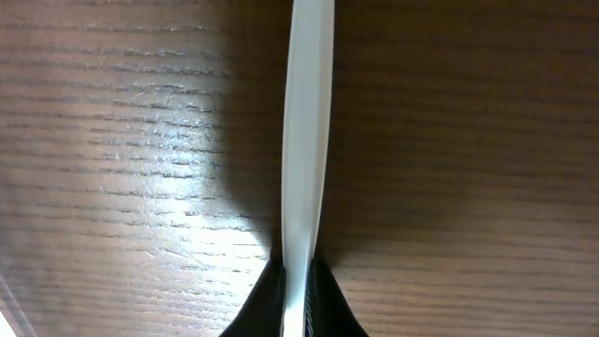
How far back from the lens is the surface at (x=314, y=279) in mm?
80 mm.
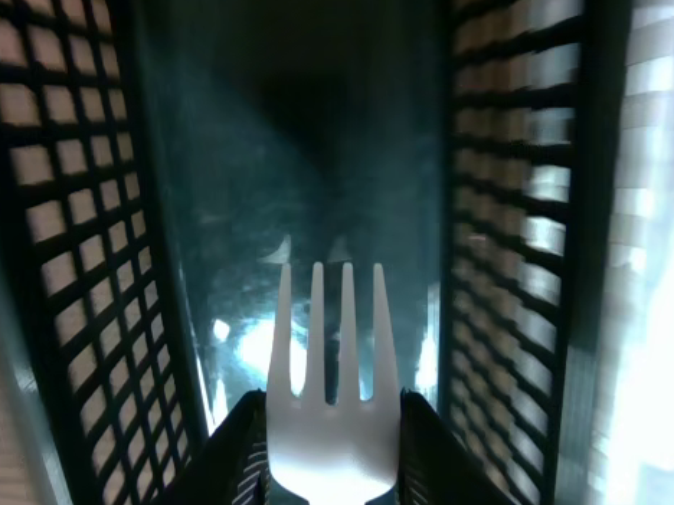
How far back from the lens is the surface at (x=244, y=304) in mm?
178 mm.
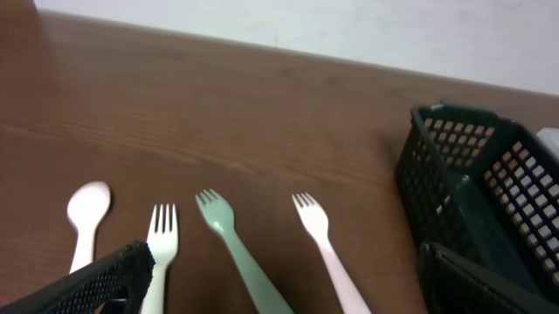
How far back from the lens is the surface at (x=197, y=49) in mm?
530 mm.
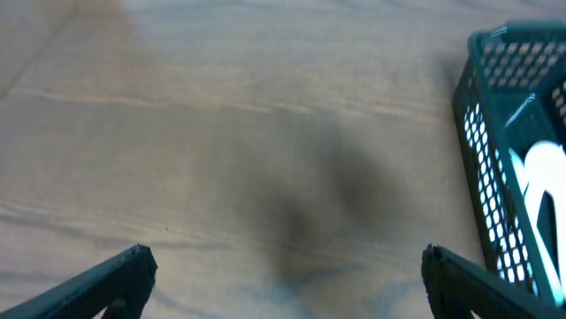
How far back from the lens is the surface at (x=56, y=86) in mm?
463 mm.
